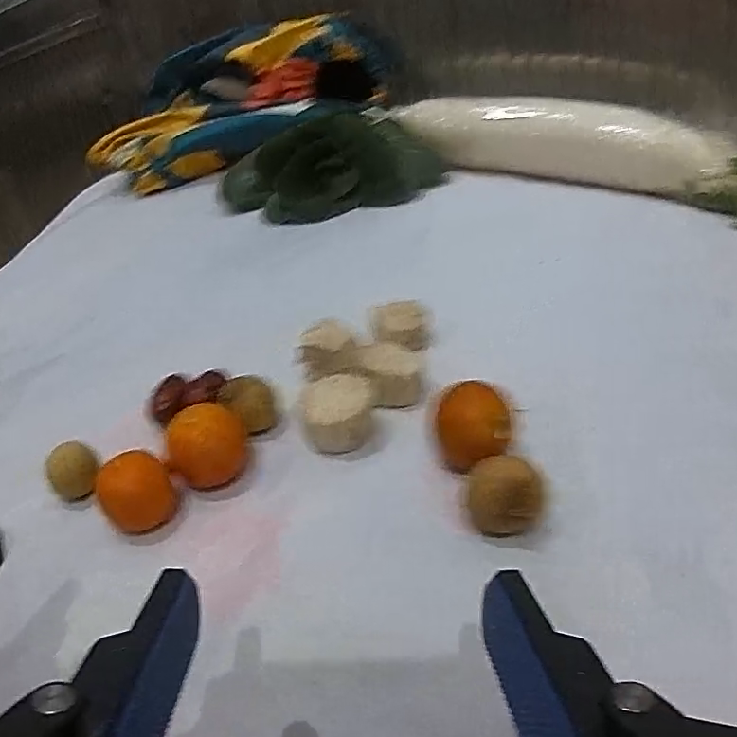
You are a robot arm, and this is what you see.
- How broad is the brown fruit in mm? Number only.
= 28
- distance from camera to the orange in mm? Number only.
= 202
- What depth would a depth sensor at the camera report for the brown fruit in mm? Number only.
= 182
